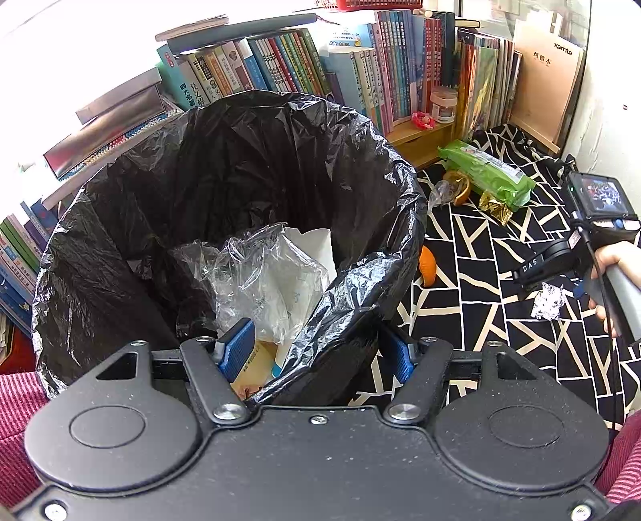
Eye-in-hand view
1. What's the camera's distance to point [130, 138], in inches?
10.4 in
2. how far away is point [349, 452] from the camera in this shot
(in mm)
49 mm
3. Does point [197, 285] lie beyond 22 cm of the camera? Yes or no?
Yes
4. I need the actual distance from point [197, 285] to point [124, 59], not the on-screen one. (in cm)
35.3 cm
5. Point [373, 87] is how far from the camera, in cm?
48.5 cm
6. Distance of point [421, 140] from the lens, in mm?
590 mm
